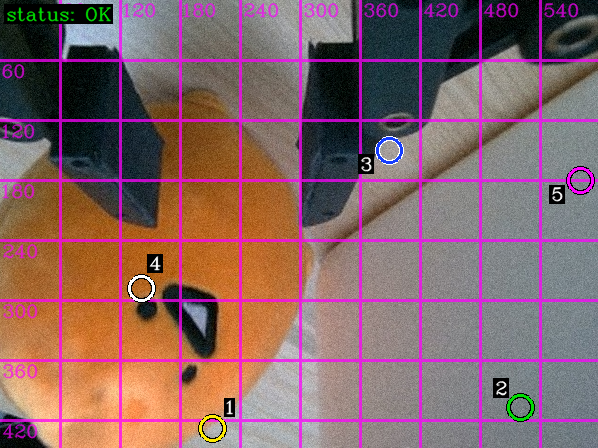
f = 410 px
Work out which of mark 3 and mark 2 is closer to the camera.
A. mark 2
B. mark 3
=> A.
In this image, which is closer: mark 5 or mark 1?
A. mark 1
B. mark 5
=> B.
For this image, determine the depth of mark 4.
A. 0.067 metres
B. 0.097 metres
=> B.
